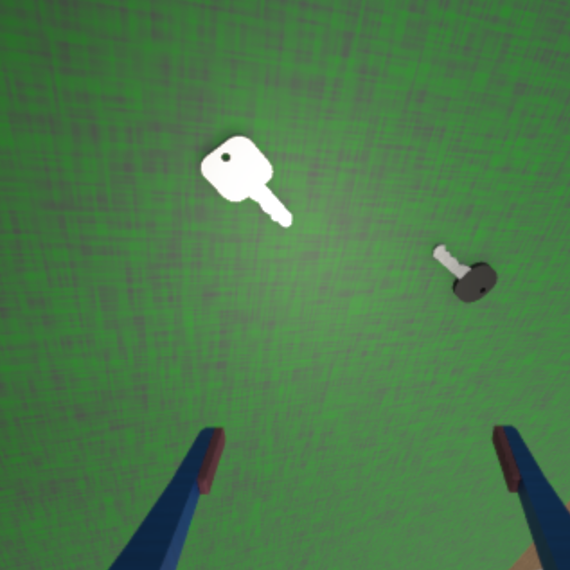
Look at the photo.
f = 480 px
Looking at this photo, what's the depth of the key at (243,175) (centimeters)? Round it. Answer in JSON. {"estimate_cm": 20}
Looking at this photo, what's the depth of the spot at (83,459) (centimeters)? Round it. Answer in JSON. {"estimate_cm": 29}
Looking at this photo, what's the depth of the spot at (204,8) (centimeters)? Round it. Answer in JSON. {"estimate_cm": 16}
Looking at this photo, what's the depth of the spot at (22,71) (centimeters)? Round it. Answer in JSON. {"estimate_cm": 17}
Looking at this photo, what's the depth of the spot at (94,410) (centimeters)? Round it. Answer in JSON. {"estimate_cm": 27}
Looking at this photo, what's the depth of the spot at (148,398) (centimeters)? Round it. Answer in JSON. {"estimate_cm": 27}
